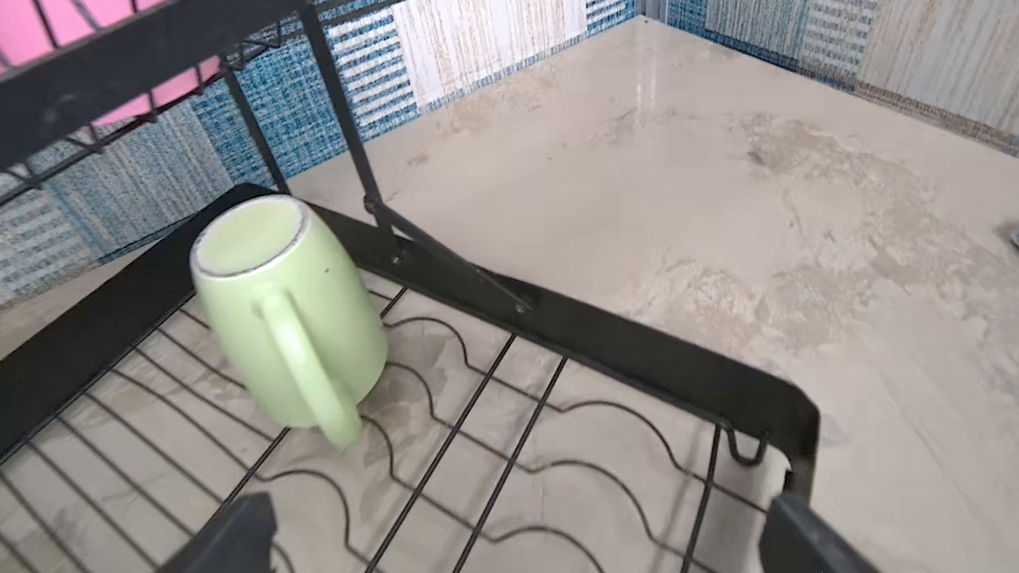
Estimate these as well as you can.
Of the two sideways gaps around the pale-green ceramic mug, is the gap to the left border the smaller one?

yes

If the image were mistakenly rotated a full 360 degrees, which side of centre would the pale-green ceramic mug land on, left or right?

left

